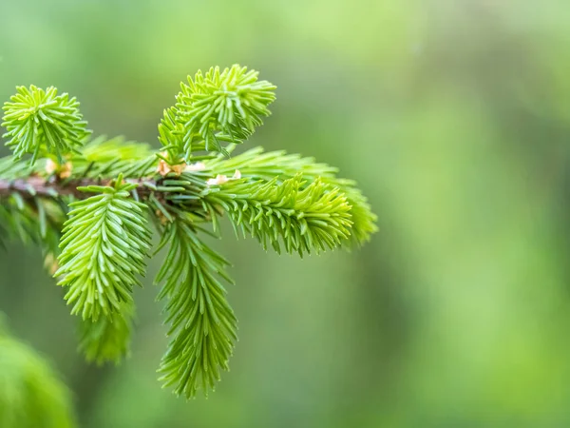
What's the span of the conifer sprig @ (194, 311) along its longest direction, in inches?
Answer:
2.0in.
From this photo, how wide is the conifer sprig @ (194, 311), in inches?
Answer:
0.7in.
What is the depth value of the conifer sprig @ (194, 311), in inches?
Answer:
8.5in.
